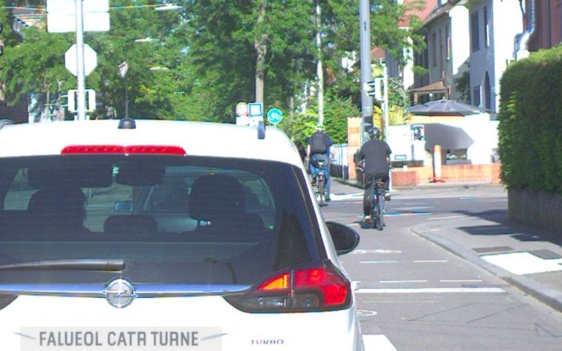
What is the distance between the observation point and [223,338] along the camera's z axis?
767 centimetres

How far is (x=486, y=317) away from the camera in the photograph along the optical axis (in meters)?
19.8

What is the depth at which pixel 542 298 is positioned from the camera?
21978mm

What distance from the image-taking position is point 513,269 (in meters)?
25.9

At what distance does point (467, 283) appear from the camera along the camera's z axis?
78.7ft

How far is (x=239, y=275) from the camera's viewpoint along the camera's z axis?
7.68 m

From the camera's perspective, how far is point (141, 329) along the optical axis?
25.1 feet

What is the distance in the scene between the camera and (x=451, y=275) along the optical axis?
25304 millimetres
